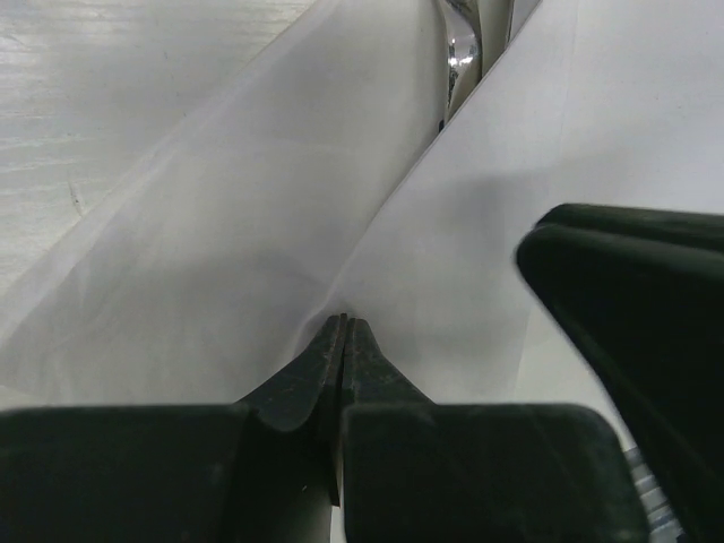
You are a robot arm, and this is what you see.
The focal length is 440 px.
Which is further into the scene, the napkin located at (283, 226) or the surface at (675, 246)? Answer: napkin located at (283, 226)
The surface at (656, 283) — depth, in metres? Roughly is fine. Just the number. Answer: 0.07
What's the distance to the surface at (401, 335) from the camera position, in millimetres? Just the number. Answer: 169
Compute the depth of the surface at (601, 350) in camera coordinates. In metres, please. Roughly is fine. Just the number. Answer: 0.08
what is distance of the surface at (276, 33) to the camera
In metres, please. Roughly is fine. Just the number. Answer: 0.12
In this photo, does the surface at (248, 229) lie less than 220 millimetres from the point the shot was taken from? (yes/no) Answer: yes
